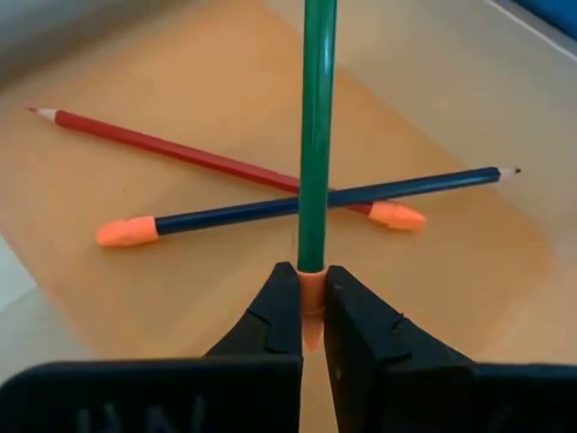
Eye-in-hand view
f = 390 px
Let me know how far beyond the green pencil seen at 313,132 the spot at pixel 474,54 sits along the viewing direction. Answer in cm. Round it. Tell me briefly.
The spot at pixel 474,54 sits 15 centimeters further back.
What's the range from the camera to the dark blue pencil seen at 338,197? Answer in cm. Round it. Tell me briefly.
The depth is 17 centimeters.
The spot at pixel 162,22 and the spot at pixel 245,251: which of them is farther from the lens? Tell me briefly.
The spot at pixel 162,22 sits farther back.
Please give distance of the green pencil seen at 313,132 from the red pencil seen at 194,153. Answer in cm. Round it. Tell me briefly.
~10 centimeters
